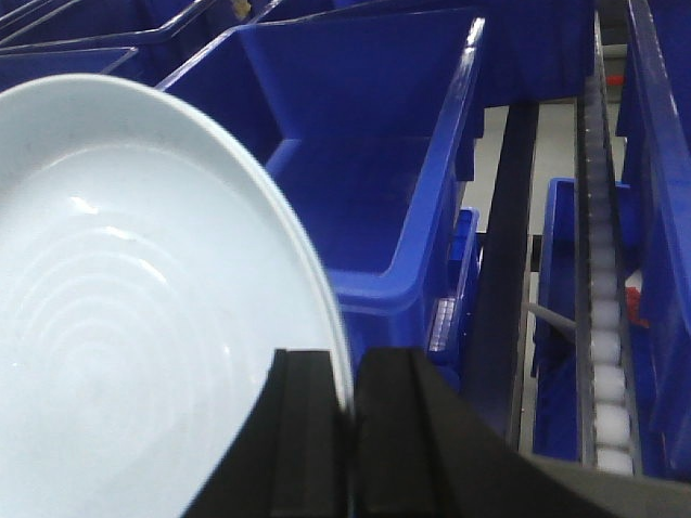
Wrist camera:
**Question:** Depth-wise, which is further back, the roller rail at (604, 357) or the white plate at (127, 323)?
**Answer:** roller rail

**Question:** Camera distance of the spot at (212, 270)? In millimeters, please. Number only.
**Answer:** 153

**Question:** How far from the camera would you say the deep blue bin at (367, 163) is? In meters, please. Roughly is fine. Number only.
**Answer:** 0.72

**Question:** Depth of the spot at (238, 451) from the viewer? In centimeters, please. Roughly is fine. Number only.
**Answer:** 8

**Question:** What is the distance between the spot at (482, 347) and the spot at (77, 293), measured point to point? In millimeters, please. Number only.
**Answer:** 340

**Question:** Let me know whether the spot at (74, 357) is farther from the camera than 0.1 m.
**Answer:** yes

